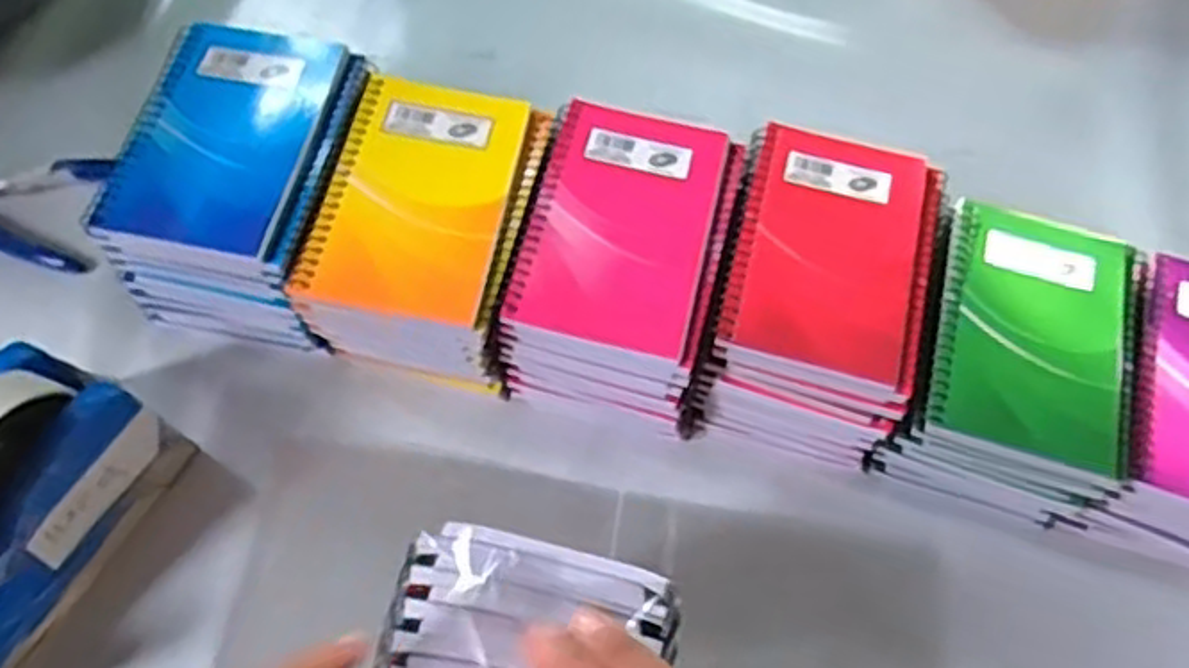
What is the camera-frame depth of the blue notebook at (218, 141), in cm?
48.2
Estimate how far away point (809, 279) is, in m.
0.463
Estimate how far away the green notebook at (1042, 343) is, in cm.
46.1
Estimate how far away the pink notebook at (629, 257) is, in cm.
47.0
